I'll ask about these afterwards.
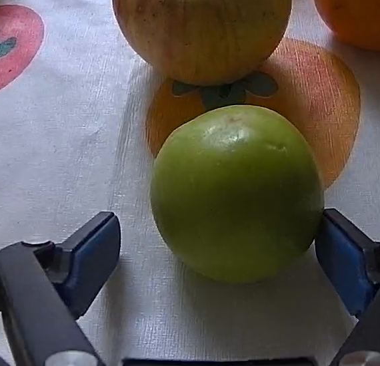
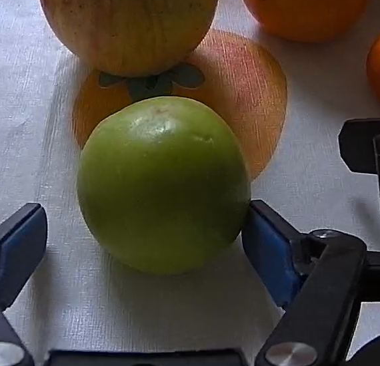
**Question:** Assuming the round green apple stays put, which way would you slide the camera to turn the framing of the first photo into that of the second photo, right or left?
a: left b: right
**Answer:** b

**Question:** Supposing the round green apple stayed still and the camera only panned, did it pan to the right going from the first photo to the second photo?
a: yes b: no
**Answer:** a

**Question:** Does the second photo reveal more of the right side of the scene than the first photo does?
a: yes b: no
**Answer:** a

